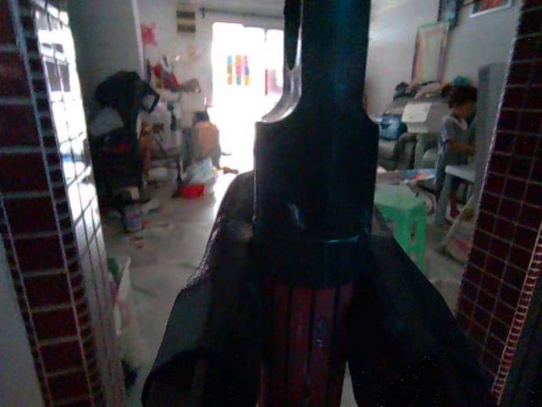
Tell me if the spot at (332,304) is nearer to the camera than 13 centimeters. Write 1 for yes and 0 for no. 1
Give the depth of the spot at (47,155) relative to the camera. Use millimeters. 358 millimeters
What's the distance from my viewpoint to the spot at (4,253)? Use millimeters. 371 millimeters
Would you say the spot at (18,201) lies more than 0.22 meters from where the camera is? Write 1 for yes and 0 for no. 1
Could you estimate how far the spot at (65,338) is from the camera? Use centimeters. 41.6 centimeters
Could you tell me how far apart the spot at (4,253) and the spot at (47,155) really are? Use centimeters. 11.7 centimeters
